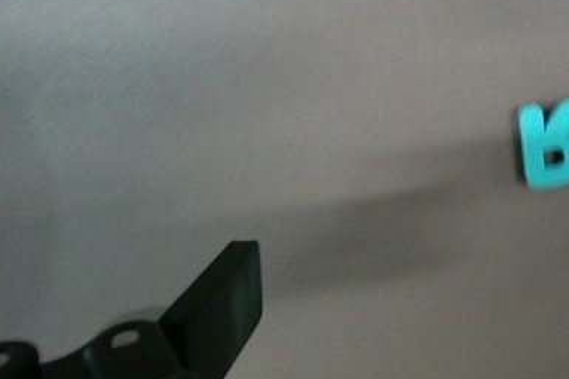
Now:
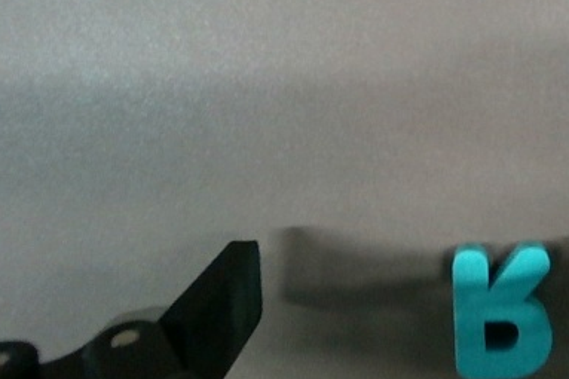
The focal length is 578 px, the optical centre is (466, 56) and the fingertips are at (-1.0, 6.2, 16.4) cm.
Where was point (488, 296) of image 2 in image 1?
[544, 134]
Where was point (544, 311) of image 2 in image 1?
out of view
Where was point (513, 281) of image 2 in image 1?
[559, 123]
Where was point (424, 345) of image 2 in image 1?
[501, 171]
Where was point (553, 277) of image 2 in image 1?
out of view
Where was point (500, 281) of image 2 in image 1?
[551, 123]
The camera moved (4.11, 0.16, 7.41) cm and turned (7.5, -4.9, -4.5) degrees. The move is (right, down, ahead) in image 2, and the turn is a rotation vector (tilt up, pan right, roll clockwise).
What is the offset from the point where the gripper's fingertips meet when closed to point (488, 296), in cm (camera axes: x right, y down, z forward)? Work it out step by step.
Same point in image 1: (544, 134)
Lens distortion: small
Without the rotation = (544, 134) rotated by (-7.5, 4.9, 4.5) degrees = (588, 223)
Disparity in x = 588 - 488 = 100 px
Pixels from centre = 588 - 466 = 122 px
Depth = (focal length * move right - pixels from centre * move ahead) / disparity = (578 * 4.11 - 122 * 7.41) / 100 = (2375.58 - 904.02) / 100 = 1471.56 / 100 = 14.7 cm
Right of the camera = (x - centre x) * depth / focal length = (488 - 466) * 14.7 / 578 = 0.6 cm
Down from the camera = (y - centre y) * depth / focal length = (296 - 56) * 14.7 / 578 = 6.1 cm
From the fingertips = (right, down, depth) - fingertips = (0.6, 6.1, 14.7) - (-1.0, 6.2, 16.4) = (1.6, -0.1, -1.7) cm
Would closing now pinch that exact spot? yes
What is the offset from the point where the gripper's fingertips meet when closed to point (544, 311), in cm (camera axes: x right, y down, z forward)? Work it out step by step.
Same point in image 1: out of view, so can't triangulate
Depth by eye ~ 15.0 cm
Right of the camera = (x - centre x) * depth / focal length = (544 - 466) * 15.0 / 578 = 2.0 cm
Down from the camera = (y - centre y) * depth / focal length = (311 - 56) * 15.0 / 578 = 6.6 cm
From the fingertips = (right, down, depth) - fingertips = (2.0, 6.6, 15.0) - (-1.0, 6.2, 16.4) = (3.0, 0.4, -1.4) cm
Would closing now pinch that exact spot? maybe
